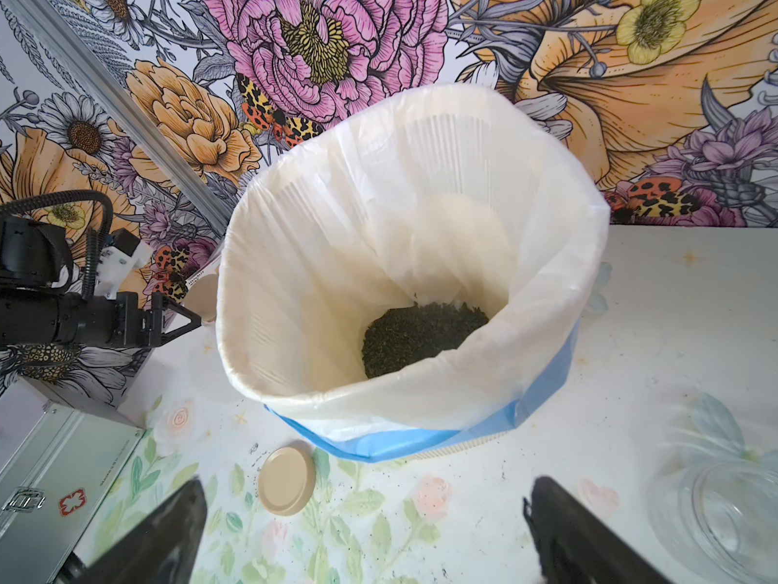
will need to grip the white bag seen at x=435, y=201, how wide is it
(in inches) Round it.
10 inches

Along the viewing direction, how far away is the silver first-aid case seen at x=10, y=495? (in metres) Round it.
0.45 metres

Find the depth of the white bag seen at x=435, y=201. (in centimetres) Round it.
35 centimetres

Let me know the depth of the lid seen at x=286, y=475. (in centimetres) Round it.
45 centimetres

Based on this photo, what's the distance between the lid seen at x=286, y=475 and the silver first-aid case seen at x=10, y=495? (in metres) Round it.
0.38 metres

